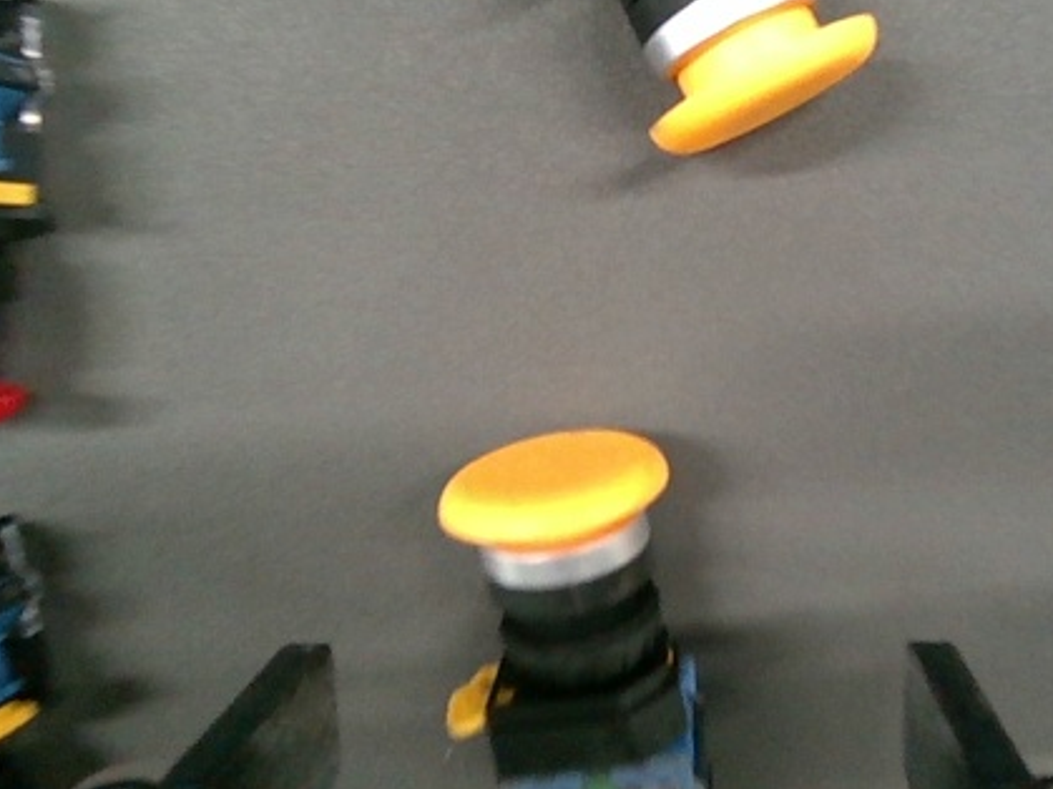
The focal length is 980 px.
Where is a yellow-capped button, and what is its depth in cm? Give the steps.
Location: (549, 493)
Edges: (437, 515), (667, 469)
Span in the image = sqrt((667 - 437)^2 + (515 - 469)^2) = 235 px
Actual span: about 3.9 cm
Depth = focal length * actual span / span in the image = 980 * 3.9 / 235 = 16.3 cm
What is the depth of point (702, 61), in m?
0.149
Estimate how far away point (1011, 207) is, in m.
0.175
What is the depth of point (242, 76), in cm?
17.4
